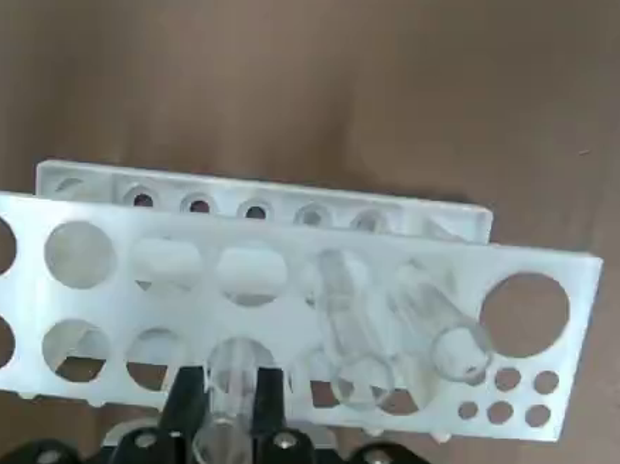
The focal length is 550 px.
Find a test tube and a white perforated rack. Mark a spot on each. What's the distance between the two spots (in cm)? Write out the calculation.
Test tube: pixel (361, 368), depth ≈ 17.4 cm
White perforated rack: pixel (188, 317), depth ≈ 17.8 cm
Difference across the image ≈ 5.7 cm
Depth difference = 17.8 - 17.4 = 0.4 cm
Straight-line distance = √(difference across the image² + depth difference²) = √(5.7² + 0.4²) = 5.7 cm
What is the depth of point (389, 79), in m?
0.26
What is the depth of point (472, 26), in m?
0.25
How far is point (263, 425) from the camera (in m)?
0.12
